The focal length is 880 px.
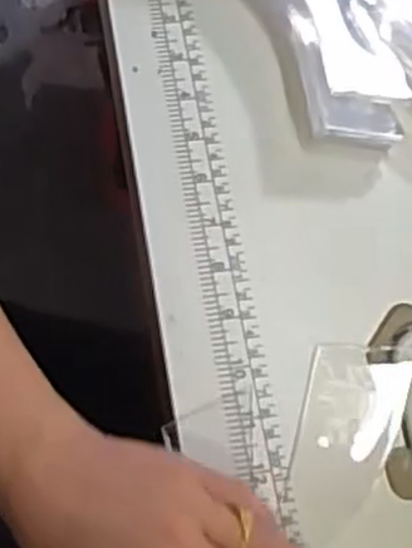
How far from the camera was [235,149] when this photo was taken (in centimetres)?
49.0

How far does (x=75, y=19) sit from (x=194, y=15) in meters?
0.646

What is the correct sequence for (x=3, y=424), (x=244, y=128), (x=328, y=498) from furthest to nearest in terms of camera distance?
(x=244, y=128), (x=328, y=498), (x=3, y=424)

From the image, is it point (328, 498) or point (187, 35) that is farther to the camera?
point (187, 35)

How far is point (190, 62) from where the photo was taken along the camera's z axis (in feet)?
1.652

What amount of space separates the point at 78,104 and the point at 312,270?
29.99 inches

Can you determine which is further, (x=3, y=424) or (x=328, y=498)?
(x=328, y=498)

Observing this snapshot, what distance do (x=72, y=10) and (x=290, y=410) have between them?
80.0cm

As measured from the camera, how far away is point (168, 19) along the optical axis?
50.9 cm

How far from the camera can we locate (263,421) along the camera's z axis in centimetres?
45.0

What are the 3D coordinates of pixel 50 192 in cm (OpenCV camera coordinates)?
(-22.4, -11.8, 126.0)

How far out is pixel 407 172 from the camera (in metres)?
0.501

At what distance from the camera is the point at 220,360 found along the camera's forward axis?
17.96 inches

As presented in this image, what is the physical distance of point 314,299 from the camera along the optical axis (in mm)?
474

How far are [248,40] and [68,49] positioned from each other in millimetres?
681

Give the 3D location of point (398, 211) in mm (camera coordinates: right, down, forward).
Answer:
(106, -35, 495)

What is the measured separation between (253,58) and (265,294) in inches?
5.60

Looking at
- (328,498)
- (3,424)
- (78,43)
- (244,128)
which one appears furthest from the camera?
(78,43)

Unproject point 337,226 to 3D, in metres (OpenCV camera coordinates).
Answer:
(0.071, -0.027, 0.488)

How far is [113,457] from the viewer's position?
40.5 cm

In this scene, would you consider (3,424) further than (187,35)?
No

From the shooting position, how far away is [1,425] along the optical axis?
0.398m

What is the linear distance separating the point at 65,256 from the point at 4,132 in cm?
20.2
